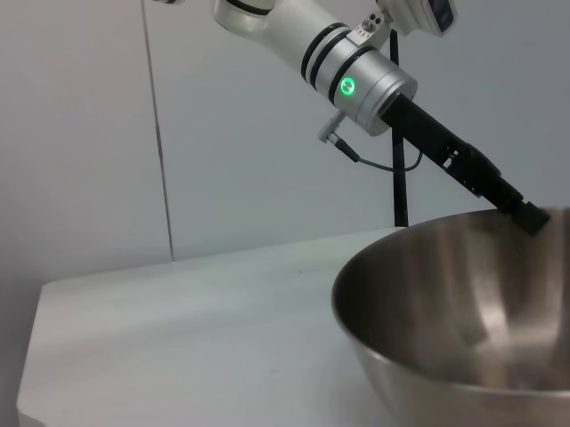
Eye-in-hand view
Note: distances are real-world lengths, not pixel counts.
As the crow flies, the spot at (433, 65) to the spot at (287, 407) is 61.9 centimeters.
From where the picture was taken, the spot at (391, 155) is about 97.9 centimeters away.
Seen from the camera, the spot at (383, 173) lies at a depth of 98.2 centimeters.
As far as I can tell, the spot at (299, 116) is 91.5 centimeters from the camera.
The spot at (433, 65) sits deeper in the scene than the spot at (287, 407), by 42.0 centimeters.
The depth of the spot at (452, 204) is 91.8 centimeters.
